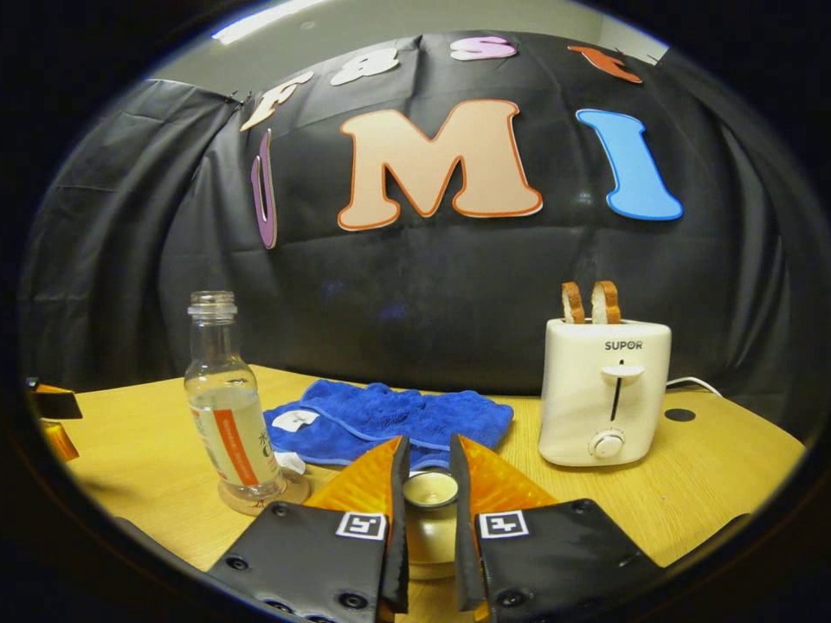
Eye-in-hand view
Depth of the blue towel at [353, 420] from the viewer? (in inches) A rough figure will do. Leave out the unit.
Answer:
13
